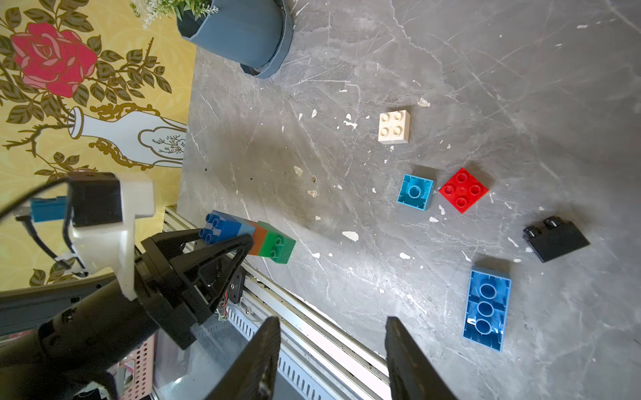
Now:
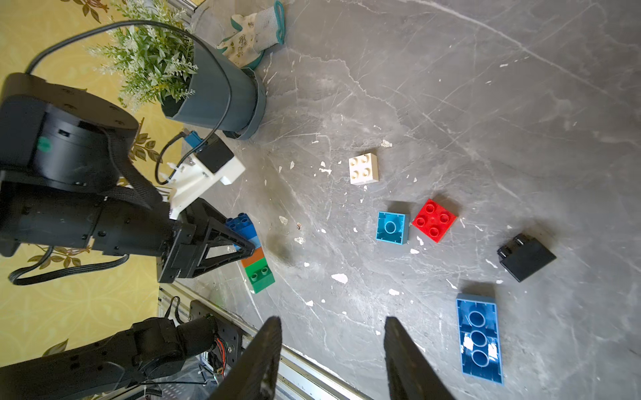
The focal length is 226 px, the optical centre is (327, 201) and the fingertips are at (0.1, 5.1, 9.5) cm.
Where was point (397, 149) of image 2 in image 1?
[435, 110]
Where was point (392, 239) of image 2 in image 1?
[414, 204]
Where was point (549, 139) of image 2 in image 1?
[611, 120]
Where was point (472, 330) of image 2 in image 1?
[480, 301]
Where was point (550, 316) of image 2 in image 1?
[561, 298]
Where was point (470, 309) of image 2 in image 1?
[482, 281]
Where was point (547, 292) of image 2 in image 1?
[565, 276]
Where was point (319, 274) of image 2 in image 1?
[329, 229]
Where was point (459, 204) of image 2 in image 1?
[492, 178]
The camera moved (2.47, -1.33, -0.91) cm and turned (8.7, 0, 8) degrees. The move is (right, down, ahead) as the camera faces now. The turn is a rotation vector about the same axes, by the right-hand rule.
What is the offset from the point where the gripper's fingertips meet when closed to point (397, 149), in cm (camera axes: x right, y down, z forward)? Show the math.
In image 1: (435, 110)
Lens distortion: small
Corrected for the turn = (435, 110) rotated by (-8.7, 0, -8) degrees = (419, 135)
Shift in x = 419 - 397 = 22 px
Pixels from centre = 419 - 327 = 92 px
Depth = (focal length · move right - pixels from centre · move ahead) / shift = (226 · 2.47 - 92 · (-0.91)) / 22 = (558.22 - (-83.72)) / 22 = 641.94 / 22 = 29.2 cm
Right of the camera ≈ 9.1 cm
Down from the camera ≈ -6.2 cm
Offset = (right, down, depth) - fingertips = (9.1, -6.2, 29.2) - (0.1, 5.1, 9.5) = (9.0, -11.3, 19.7) cm
Between the fingers? no
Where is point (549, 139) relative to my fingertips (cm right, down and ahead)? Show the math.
In image 1: (611, 120)
Lens distortion: small, but non-square pixels can throw off triangulation
Depth by eye ≈ 20.3 cm
Right of the camera ≈ 20.0 cm
Down from the camera ≈ -5.2 cm
Offset = (right, down, depth) - fingertips = (20.0, -5.2, 20.3) - (0.1, 5.1, 9.5) = (19.9, -10.3, 10.8) cm
Between the fingers? no
